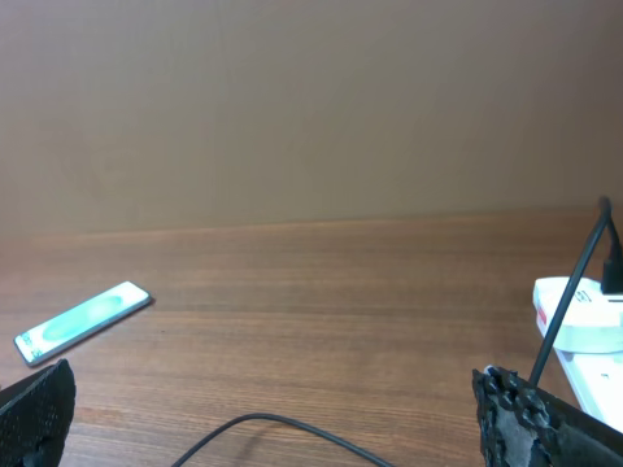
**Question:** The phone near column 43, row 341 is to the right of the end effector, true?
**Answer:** Nope

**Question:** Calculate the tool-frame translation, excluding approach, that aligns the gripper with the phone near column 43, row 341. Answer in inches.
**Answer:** Left: 10.0 inches, down: 8.8 inches

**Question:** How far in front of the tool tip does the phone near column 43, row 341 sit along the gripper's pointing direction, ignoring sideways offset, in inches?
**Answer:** 11.4 inches

